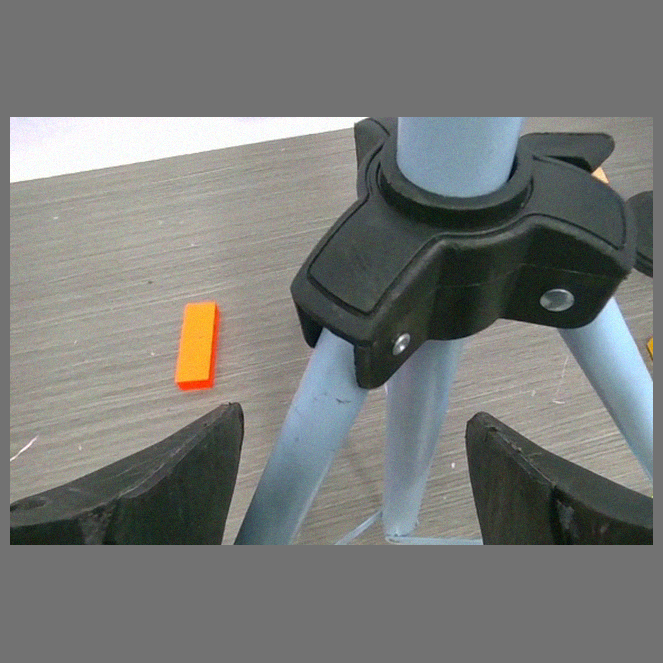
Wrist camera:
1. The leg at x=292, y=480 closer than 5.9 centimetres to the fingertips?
Yes.
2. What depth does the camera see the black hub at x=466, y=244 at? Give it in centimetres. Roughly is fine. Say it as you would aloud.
Eight centimetres.
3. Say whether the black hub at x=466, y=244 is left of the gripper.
No.
